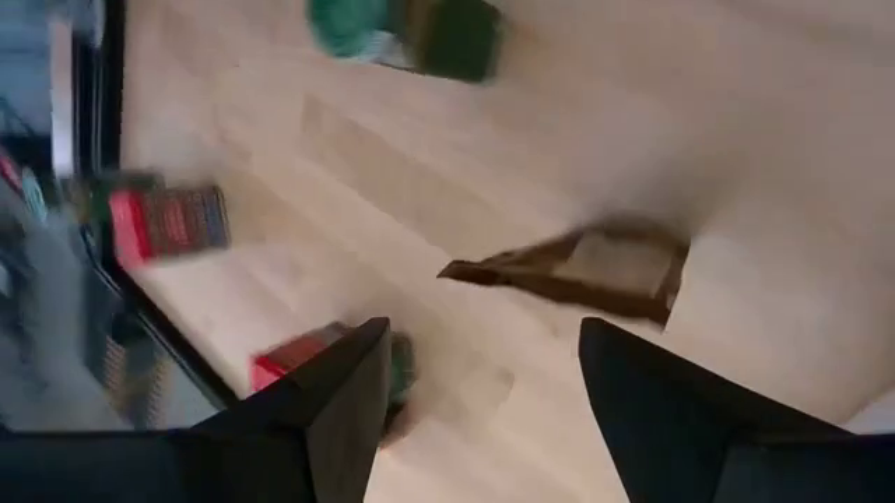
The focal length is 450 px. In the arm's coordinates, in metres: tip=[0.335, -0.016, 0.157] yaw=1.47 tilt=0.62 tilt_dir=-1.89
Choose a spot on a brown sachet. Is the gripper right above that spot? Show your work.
Brown sachet: at (607, 267)
Going straight down, the gripper lands at: (580, 278)
Error right in the picture ~ 0.001 m
Error up in the picture ~ -0.002 m
Picture right, in the arm's axes = (cos(yaw), sin(yaw)) = (cos(1.47), sin(1.47)) = (0.101, 0.995)
Picture up, in the arm's axes = (-sin(yaw), cos(yaw)) = (-0.995, 0.101)
Move = error right * picture right + error up * picture up = 0.001 * (0.101, 0.995) + (-0.002) * (-0.995, 0.101) = (0.002, 0.001) m
Goal = tip + move = (0.335, -0.016) + (0.002, 0.001) = (0.337, -0.015) m
Distance to move = sqrt(0.002**2 + 0.001**2) = 0.002 m
Lined up (within 0.02 m)? 0.002 < 0.02, so yes
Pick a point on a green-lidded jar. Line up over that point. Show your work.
Green-lidded jar: at (434, 37)
Going straight down, the gripper lands at: (580, 278)
Error right in the picture ~ -0.086 m
Error up in the picture ~ 0.097 m
Picture right, in the arm's axes = (cos(yaw), sin(yaw)) = (cos(1.47), sin(1.47)) = (0.101, 0.995)
Picture up, in the arm's axes = (-sin(yaw), cos(yaw)) = (-0.995, 0.101)
Move = error right * picture right + error up * picture up = -0.086 * (0.101, 0.995) + 0.097 * (-0.995, 0.101) = (-0.105, -0.076) m
Goal = tip + move = (0.335, -0.016) + (-0.105, -0.076) = (0.230, -0.092) m
Distance to move = sqrt((-0.105)**2 + (-0.076)**2) = 0.130 m
Lined up before the move (within 0.02 m)? 0.130 >= 0.02, so no
